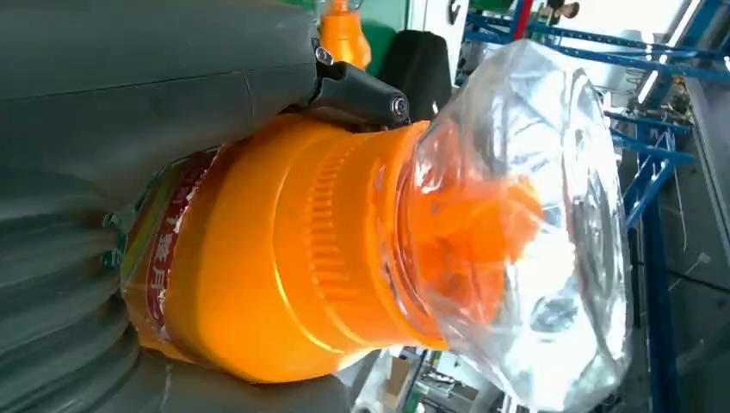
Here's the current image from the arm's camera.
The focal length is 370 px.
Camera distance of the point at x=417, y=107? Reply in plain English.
Seen from the camera, the point at x=417, y=107 lies at a depth of 66.5 cm.
